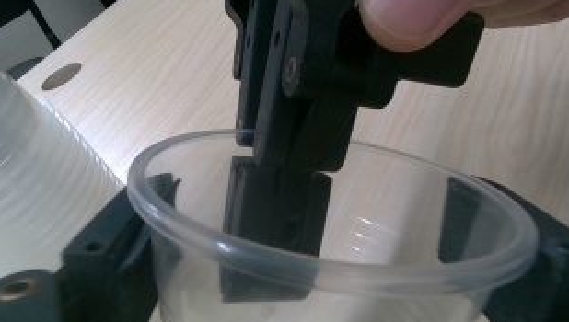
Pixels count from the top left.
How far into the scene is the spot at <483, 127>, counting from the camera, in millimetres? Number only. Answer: 210
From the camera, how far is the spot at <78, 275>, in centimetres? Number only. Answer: 6.5
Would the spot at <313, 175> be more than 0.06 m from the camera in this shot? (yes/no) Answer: Yes
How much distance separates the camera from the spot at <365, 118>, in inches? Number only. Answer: 9.5
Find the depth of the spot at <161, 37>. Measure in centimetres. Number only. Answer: 42.3
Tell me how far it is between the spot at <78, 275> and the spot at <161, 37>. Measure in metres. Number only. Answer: 0.400
